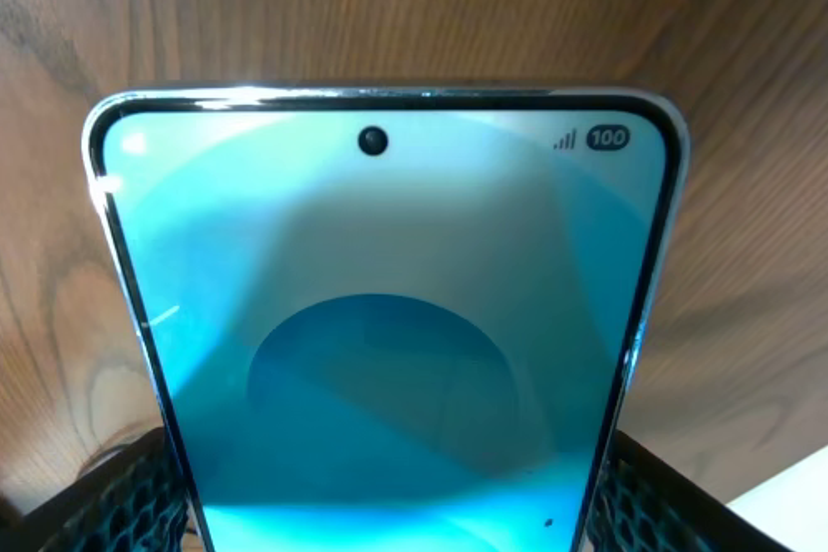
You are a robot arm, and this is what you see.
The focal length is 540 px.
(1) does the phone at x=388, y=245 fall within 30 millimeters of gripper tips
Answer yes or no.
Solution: No
